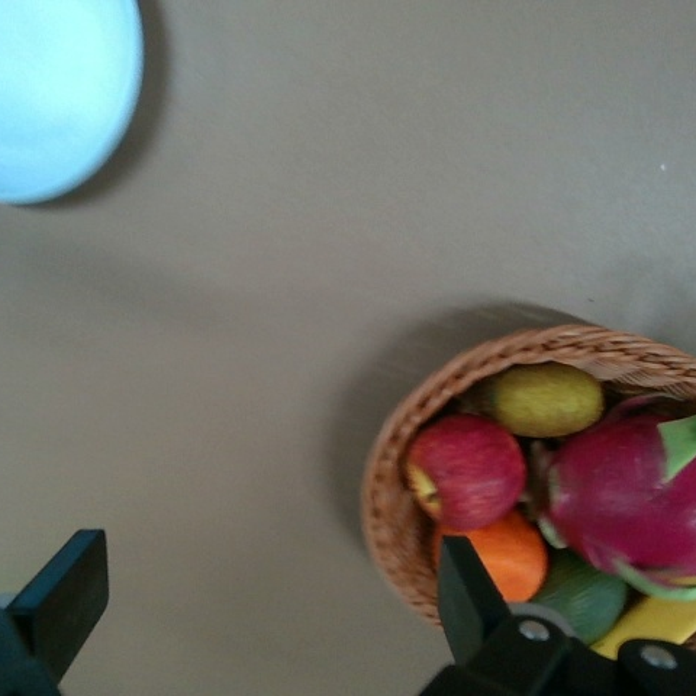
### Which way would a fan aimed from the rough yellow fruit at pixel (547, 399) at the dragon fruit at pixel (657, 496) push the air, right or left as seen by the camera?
right

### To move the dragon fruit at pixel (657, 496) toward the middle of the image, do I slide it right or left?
left

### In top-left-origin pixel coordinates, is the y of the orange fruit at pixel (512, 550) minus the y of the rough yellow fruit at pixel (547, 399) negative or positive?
positive

